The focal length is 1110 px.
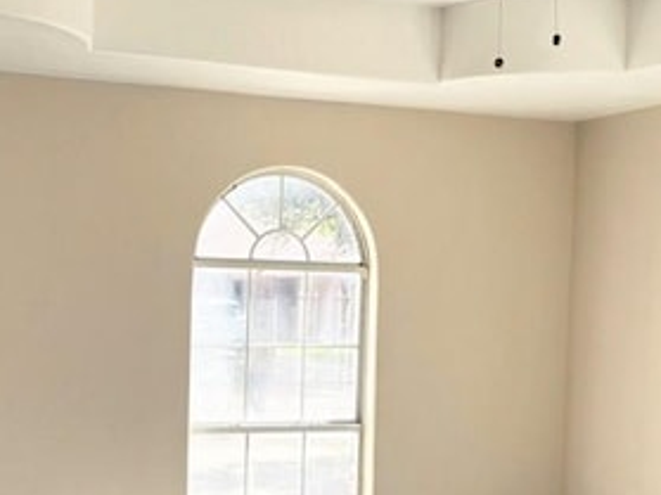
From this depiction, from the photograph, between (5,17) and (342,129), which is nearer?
(5,17)

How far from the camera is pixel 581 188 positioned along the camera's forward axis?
214 inches

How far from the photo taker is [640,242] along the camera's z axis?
502cm

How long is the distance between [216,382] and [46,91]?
1434mm

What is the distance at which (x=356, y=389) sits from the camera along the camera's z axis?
509 centimetres

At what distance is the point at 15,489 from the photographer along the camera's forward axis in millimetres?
4302

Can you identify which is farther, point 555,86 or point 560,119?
point 560,119

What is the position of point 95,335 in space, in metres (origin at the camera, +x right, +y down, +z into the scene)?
(-0.96, 0.36, 4.46)

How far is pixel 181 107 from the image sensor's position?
15.2 feet

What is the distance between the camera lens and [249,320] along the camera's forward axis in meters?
4.88

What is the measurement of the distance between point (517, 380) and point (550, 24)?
1.78m

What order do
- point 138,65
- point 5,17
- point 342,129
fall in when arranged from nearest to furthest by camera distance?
point 5,17 → point 138,65 → point 342,129

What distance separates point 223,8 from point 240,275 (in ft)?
4.01

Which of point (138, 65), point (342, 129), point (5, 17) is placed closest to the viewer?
point (5, 17)

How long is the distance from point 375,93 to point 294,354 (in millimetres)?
1198

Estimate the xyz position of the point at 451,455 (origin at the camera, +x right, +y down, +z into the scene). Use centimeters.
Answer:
(56, 97, 516)

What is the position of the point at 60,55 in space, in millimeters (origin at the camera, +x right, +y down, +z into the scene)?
(-984, -697, 4023)

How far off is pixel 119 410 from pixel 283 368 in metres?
0.82

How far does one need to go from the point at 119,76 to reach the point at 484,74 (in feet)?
4.71

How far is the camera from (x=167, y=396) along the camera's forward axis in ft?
15.0

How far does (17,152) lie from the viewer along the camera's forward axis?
14.3 ft

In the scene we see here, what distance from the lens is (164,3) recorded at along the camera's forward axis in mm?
4062
